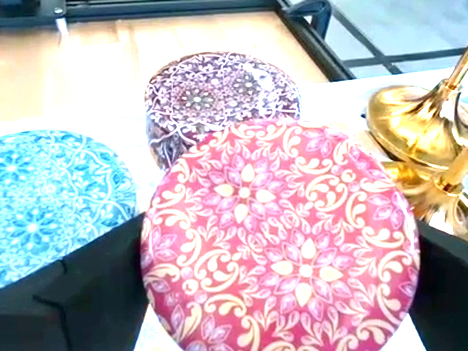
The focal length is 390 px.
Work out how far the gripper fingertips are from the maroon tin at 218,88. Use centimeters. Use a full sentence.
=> The straight-line distance between the gripper tips and the maroon tin at 218,88 is 6.4 centimeters.
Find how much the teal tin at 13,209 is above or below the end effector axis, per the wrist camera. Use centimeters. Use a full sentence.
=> The vertical component of the teal tin at 13,209's offset from the gripper axis, in the wrist image, is 0.8 centimeters up.
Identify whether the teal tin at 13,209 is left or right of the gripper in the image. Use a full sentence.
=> The teal tin at 13,209 lies to the gripper's left.
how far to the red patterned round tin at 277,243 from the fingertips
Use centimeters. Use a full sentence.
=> The gap between the jaw tips and the red patterned round tin at 277,243 is about 2.7 centimeters.
